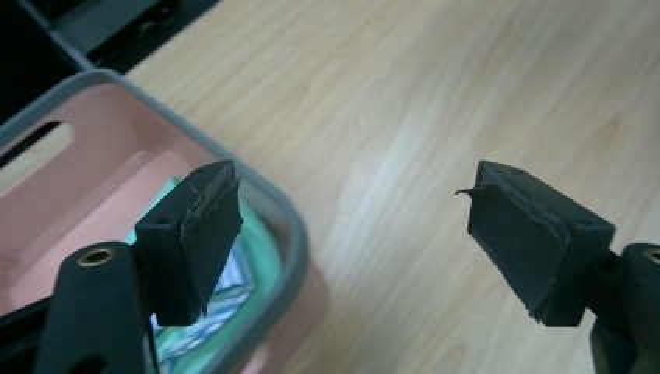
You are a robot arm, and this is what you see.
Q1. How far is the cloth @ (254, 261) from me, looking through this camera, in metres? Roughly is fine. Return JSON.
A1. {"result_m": 0.22}

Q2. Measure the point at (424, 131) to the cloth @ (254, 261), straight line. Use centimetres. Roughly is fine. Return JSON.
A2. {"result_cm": 16}

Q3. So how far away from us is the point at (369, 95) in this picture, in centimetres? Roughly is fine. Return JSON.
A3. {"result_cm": 31}

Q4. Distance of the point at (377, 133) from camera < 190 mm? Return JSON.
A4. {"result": false}

